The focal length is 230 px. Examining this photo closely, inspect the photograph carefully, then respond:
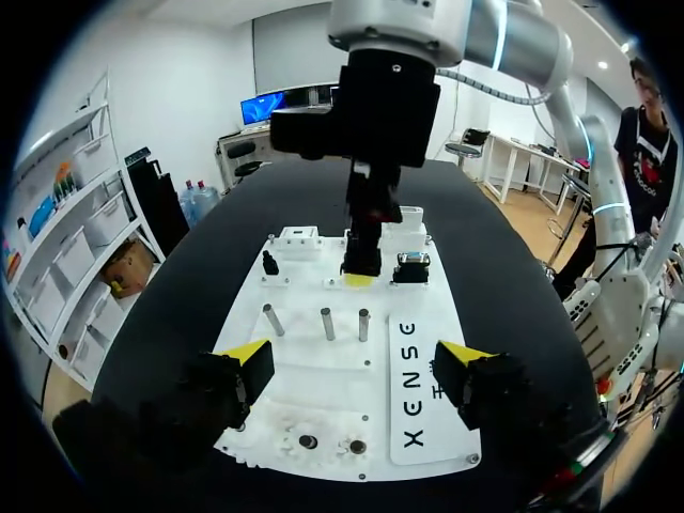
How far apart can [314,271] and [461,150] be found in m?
2.037

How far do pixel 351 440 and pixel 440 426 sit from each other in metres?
0.071

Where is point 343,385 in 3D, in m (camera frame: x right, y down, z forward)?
(-0.007, 0.104, 0.168)

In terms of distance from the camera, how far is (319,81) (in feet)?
7.410

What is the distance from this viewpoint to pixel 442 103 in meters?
2.127

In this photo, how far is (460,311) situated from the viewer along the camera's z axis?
22.4cm

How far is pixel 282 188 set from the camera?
0.527m

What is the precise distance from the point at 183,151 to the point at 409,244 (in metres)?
2.409

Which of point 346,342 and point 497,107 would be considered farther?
point 497,107

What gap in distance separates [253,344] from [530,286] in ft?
1.085

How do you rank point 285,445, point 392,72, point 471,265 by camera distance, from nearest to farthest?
point 392,72
point 285,445
point 471,265

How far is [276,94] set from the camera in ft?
7.174

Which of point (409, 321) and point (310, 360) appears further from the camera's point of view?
point (409, 321)

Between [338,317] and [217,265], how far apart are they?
21.6 centimetres

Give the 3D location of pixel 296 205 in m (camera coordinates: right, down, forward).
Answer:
(-0.114, -0.113, 0.441)

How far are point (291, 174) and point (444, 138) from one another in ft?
8.487

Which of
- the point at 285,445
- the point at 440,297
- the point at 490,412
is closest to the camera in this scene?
the point at 490,412

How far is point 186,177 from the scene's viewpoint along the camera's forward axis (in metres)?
1.708

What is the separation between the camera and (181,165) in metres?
1.583

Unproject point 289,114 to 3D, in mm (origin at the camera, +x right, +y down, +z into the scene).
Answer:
(-40, -93, 118)

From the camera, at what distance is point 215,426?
47 millimetres

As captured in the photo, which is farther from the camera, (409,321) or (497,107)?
(497,107)

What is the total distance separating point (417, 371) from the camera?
173 millimetres
